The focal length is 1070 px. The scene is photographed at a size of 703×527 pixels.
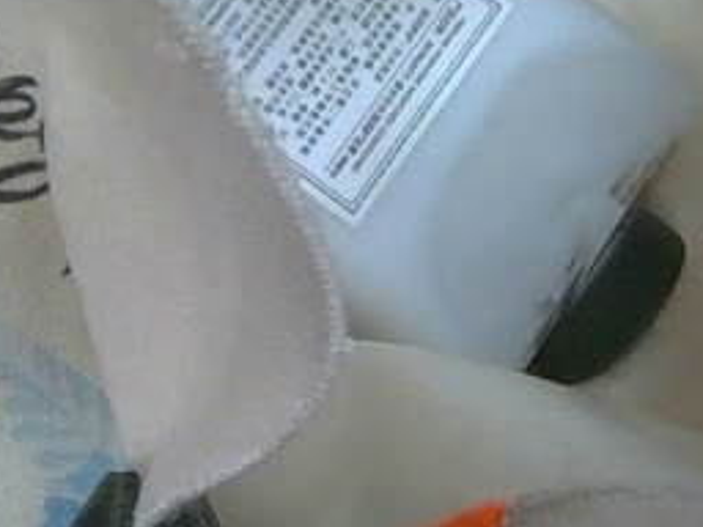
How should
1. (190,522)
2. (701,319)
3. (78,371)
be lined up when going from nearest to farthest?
(190,522)
(78,371)
(701,319)

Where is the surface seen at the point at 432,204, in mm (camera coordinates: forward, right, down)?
(182, 13, -10)

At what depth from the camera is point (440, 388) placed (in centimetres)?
16.3

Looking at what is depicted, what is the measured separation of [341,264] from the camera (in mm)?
176

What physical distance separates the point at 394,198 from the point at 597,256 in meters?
0.04

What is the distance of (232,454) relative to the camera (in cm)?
11.2

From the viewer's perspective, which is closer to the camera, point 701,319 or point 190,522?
point 190,522

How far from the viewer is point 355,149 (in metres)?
0.18

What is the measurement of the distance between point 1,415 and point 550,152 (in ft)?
0.34

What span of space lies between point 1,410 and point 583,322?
103 mm

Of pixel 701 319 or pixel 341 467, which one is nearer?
pixel 341 467

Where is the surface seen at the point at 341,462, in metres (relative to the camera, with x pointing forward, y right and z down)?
(0.156, -0.002, 0.029)

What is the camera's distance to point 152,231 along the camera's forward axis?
12.4 cm

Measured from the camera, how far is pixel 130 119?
4.77 inches

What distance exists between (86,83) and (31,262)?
3.2 cm

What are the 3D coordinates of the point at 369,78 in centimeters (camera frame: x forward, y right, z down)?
(18.2, 0.3, -3.1)

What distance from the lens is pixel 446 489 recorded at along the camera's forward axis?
5.97 inches

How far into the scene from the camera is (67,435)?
153 millimetres

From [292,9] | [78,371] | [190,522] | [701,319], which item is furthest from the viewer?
[701,319]

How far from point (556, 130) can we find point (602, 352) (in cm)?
4.1

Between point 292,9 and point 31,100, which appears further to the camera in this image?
point 292,9

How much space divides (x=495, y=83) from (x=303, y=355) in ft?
0.31

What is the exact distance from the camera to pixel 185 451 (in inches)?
4.75
